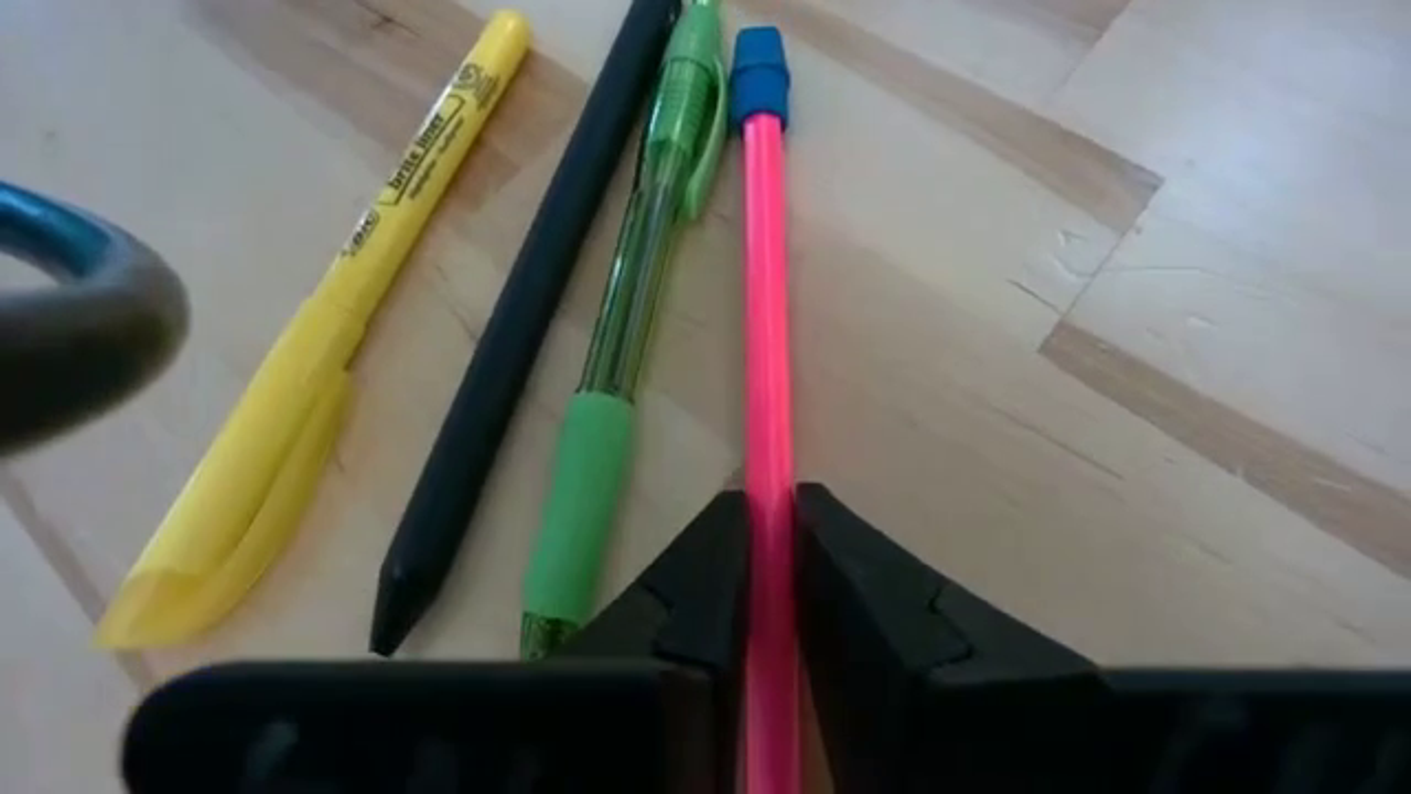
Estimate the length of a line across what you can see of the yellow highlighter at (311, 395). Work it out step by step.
Actual span ≈ 13.3 cm
Opposite edges: (152, 648), (532, 45)
Span in pixels = √((532 - 152)² + (648 - 45)²) = 713 px
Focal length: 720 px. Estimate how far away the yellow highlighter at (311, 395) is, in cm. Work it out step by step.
Distance from the camera = focal length · actual span / span in pixels = 720 · 13.3 / 713 = 13.4 cm
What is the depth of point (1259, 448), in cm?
10.0
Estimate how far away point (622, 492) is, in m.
0.115
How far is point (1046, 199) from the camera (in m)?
0.114
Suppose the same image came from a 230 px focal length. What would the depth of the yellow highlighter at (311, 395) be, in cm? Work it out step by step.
Distance from the camera = focal length · actual span / span in pixels = 230 · 13.3 / 713 = 4.3 cm
